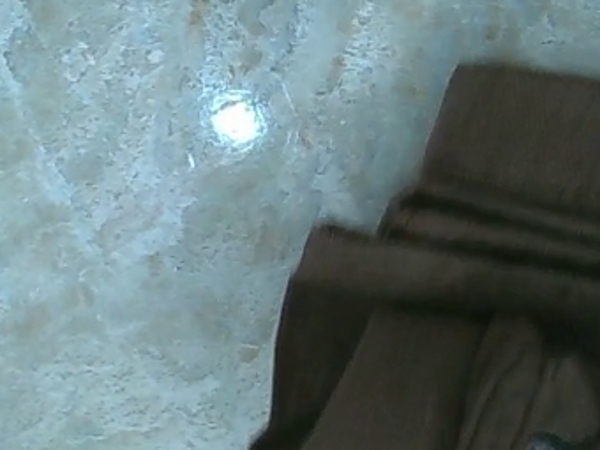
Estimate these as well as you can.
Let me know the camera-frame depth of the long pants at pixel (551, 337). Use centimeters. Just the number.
20.6

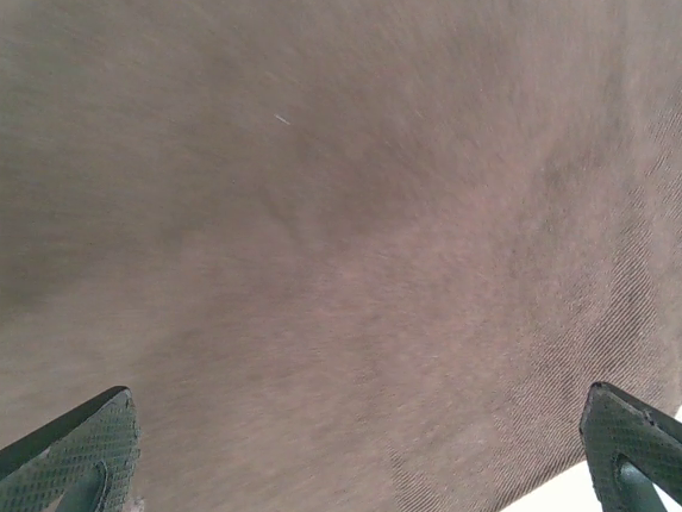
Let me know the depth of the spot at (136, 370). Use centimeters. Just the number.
14.7

